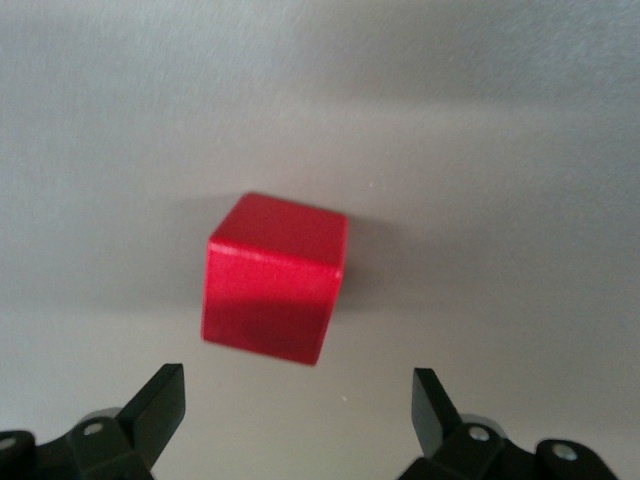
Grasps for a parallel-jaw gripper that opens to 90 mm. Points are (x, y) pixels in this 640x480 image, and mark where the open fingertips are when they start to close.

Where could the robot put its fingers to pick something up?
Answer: [[202, 250], [358, 285]]

